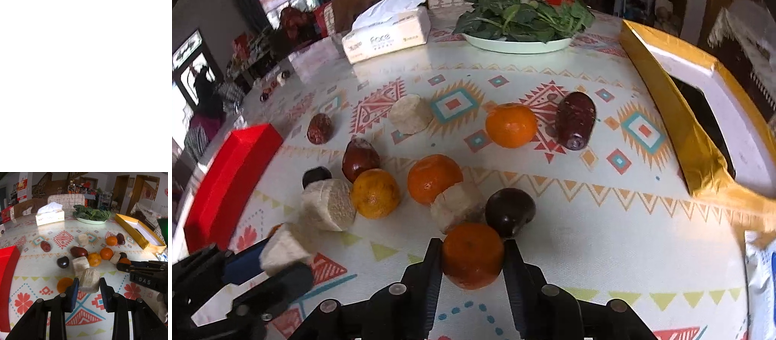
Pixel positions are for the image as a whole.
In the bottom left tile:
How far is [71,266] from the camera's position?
187mm

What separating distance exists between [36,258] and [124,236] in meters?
0.352

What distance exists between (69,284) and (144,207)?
184.4 centimetres

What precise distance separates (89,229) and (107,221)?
17.6 centimetres

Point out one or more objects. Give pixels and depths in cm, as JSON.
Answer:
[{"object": "tissue box", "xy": [50, 216], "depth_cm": 31.6}, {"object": "pale cut chunk", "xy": [89, 282], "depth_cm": 10.5}]

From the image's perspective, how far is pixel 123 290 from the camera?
5.93 inches

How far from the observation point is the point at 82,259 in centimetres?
15.8

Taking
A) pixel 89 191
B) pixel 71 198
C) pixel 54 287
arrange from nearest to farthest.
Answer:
1. pixel 54 287
2. pixel 71 198
3. pixel 89 191

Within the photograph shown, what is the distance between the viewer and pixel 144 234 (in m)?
0.395

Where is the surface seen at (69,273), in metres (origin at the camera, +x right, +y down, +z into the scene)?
(-0.032, 0.039, 0.175)

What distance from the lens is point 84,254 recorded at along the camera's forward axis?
186mm

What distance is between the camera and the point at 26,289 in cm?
13.2

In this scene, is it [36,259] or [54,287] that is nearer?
[54,287]

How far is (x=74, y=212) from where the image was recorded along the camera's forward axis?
39.2cm

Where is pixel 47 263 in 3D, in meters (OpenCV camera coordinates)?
(-0.093, 0.019, 0.185)

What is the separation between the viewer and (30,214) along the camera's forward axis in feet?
1.559

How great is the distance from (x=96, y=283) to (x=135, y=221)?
0.618 m

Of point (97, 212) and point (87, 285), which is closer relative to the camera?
point (87, 285)
